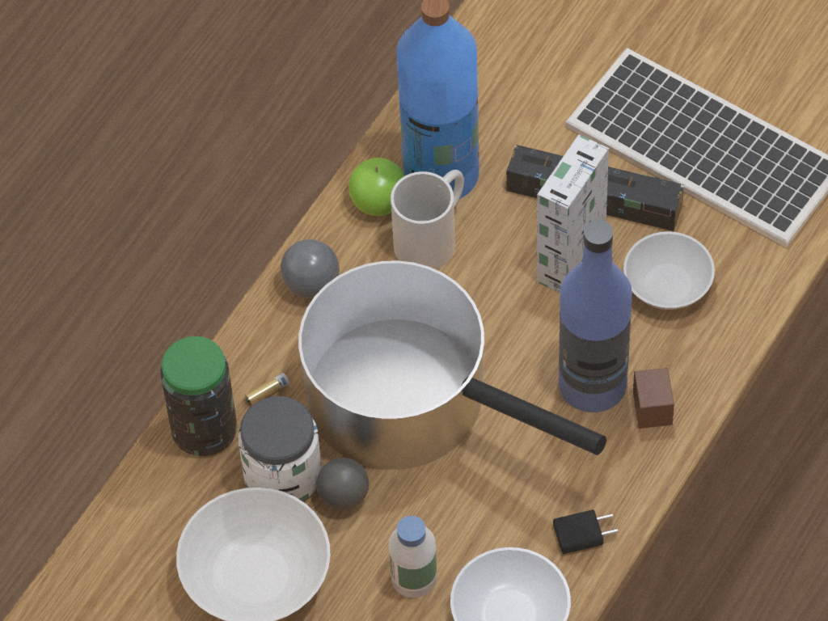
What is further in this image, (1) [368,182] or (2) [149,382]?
(2) [149,382]

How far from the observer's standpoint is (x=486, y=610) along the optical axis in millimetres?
3364

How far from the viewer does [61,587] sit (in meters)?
3.397

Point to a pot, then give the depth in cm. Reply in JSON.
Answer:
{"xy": [405, 368], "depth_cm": 352.7}

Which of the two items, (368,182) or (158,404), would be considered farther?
(158,404)

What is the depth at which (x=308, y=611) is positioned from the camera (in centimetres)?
337.4

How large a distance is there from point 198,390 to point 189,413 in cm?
4.6

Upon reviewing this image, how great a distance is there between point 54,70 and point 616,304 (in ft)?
5.590

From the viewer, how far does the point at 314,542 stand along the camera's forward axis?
3386 mm

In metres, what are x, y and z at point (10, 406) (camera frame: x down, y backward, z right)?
(0.136, -4.501, -0.571)

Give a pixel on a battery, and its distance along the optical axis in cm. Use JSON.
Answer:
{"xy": [267, 389], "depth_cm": 350.7}

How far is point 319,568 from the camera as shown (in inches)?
132.49

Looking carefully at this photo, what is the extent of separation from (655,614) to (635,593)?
41 millimetres

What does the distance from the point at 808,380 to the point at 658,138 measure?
0.910m

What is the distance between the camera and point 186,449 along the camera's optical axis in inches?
136.62

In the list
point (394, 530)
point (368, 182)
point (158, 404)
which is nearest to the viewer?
point (394, 530)

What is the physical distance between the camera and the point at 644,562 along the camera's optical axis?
4.339 meters

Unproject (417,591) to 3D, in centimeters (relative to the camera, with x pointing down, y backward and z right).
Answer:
(29.8, -336.7, 0.4)

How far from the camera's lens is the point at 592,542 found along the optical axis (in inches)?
133.53
